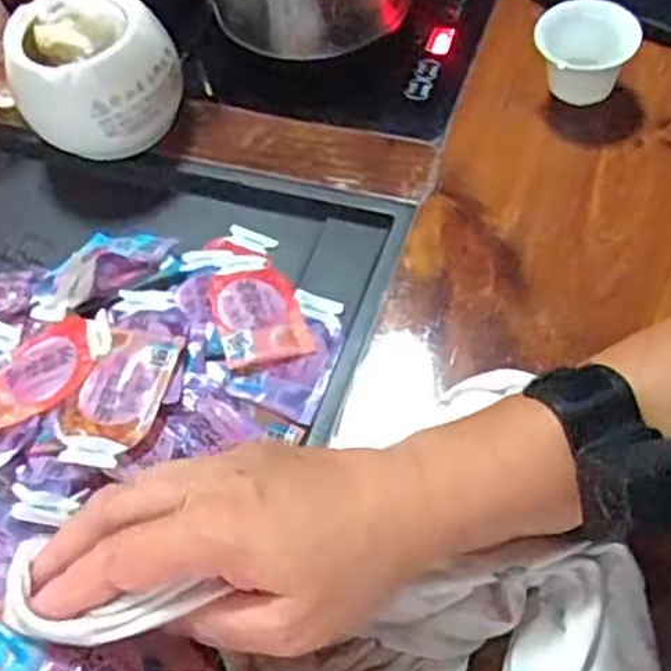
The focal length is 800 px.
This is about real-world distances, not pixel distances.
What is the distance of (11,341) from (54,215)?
11.1 cm

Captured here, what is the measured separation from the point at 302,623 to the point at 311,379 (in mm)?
173

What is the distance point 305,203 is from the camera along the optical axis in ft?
1.660

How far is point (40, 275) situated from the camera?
0.496m

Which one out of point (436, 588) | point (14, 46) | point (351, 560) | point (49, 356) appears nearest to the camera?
point (351, 560)

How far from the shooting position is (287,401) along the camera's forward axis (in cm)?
42.7

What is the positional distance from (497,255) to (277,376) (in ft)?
0.463

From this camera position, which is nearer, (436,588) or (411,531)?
(411,531)

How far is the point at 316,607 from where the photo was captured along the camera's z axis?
28.1cm

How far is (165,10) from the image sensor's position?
2.124 feet

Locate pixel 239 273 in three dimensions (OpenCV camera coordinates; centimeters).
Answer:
(-5.4, -3.4, 47.3)

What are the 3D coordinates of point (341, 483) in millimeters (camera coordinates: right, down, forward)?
(3, 56, 300)

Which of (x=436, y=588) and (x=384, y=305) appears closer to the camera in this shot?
(x=436, y=588)

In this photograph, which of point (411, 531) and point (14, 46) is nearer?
point (411, 531)

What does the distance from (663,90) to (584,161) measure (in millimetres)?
85

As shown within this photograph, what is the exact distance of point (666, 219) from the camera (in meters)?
0.459

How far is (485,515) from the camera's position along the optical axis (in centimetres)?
29.7

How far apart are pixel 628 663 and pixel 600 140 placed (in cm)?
31.9

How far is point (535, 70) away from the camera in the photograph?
1.778 ft

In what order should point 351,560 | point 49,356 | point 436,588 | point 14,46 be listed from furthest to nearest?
point 14,46, point 49,356, point 436,588, point 351,560

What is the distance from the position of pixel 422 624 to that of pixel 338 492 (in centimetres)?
7.9

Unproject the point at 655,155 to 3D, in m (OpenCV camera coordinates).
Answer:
(0.200, -0.111, 0.487)

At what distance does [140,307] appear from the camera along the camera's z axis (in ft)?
1.487
